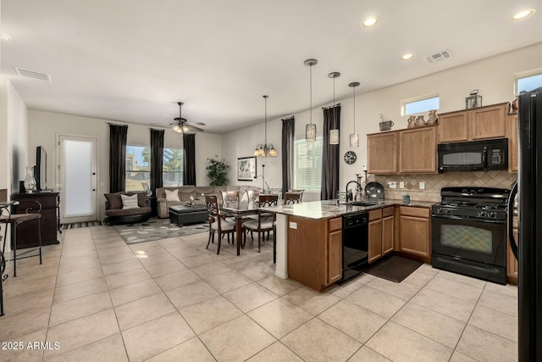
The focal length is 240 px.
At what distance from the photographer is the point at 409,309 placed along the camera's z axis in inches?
95.0

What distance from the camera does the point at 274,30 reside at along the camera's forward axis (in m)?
2.86

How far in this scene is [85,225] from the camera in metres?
6.67

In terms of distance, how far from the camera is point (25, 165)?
19.3 ft

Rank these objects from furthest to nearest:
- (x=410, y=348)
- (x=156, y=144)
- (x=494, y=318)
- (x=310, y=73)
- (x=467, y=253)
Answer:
(x=156, y=144)
(x=310, y=73)
(x=467, y=253)
(x=494, y=318)
(x=410, y=348)

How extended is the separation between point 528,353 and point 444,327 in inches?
50.9

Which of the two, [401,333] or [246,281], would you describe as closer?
[401,333]

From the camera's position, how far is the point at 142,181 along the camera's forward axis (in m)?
8.07

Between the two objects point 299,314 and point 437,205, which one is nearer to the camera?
point 299,314

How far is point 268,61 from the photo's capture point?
3.65 meters

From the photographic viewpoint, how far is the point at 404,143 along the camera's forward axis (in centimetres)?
407

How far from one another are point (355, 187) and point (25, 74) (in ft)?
21.0

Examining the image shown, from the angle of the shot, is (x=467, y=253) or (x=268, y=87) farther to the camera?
(x=268, y=87)

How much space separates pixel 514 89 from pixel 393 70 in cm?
161

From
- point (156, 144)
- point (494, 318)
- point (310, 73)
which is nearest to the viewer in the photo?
point (494, 318)

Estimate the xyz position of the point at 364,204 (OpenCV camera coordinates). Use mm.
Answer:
(1535, 389, 3916)

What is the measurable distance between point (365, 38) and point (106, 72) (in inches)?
161

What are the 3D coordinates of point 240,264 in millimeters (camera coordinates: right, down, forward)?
(-457, 1274, 3627)

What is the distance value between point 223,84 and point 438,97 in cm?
382

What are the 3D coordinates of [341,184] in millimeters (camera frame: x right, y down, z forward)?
(1600, 77, 5398)

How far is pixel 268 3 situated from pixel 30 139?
7.44 metres

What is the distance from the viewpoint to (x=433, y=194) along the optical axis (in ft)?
13.3

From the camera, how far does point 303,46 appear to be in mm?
3213
